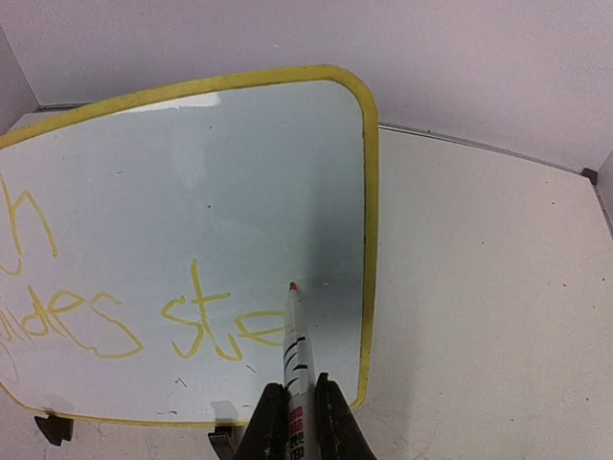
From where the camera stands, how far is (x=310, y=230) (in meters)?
0.143

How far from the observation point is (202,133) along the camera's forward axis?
4.72 inches

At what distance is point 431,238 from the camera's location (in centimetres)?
31.8

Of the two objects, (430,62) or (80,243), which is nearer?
(80,243)

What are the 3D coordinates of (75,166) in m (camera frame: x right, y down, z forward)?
(-0.100, -0.029, 0.121)

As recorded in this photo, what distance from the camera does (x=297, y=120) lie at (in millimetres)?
120

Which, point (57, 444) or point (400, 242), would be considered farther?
point (400, 242)

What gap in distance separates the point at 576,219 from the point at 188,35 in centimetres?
59.5

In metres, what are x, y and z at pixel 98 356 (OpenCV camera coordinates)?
(-0.127, 0.079, 0.171)

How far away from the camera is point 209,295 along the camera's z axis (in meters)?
0.156

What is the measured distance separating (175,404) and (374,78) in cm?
42.9

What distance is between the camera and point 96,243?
13.8cm

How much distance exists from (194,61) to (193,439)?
0.485 metres

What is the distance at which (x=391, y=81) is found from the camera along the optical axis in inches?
15.85

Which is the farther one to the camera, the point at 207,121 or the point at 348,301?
the point at 348,301

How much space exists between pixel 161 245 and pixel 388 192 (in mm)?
271

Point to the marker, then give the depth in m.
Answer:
(297, 358), 0.100 m

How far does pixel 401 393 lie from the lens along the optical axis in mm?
232
